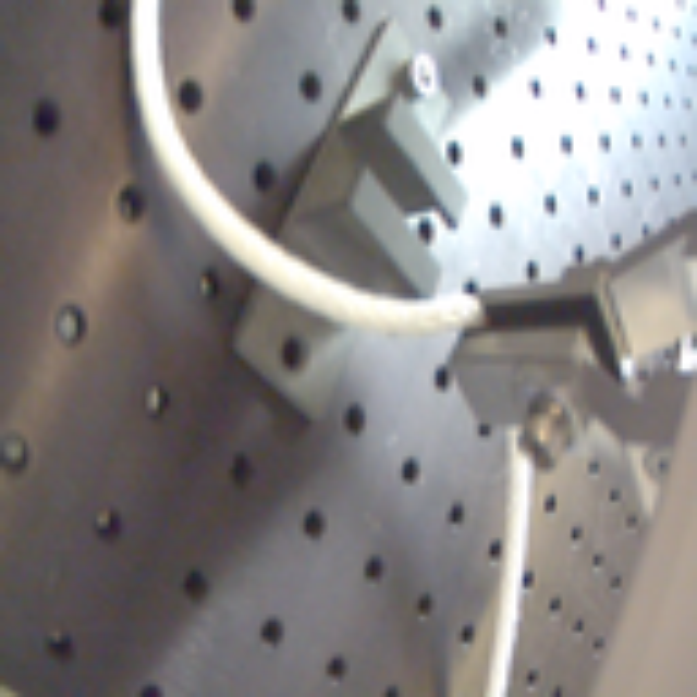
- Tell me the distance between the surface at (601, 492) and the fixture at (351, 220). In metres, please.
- Roughly 0.176 metres.
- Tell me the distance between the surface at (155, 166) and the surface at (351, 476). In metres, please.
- Roughly 0.080 metres.
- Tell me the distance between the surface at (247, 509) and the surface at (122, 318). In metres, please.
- Roughly 0.047 metres.
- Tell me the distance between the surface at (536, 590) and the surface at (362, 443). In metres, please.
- Roughly 0.102 metres.
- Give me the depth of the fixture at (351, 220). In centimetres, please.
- Roughly 12.4 centimetres.
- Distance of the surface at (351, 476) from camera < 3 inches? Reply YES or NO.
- NO.
